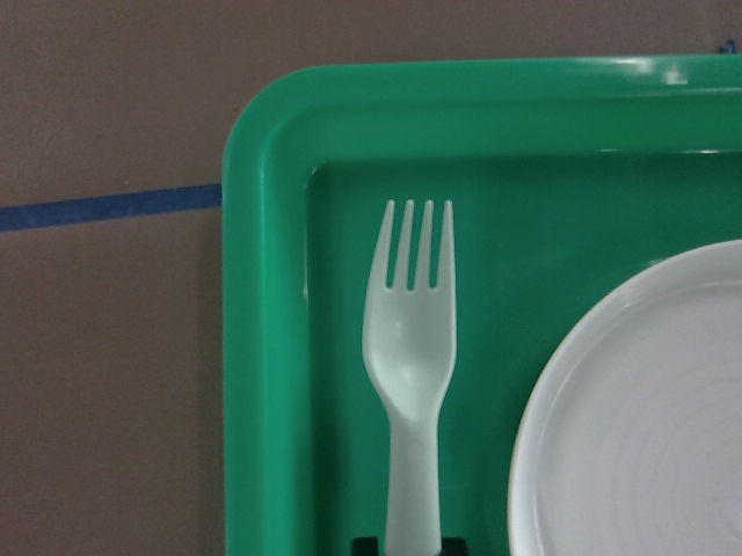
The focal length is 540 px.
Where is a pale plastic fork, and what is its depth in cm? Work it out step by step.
Position in the image: (408, 323)
Opposite edges: (370, 378), (450, 378)
Size in the image = 450 - 370 = 80 px
Physical size ≈ 2.6 cm
Distance = focal length * physical size / size in the image = 540 * 2.6 / 80 = 17.6 cm
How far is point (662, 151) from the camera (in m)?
0.20
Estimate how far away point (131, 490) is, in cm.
20.6
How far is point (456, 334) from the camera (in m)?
0.20
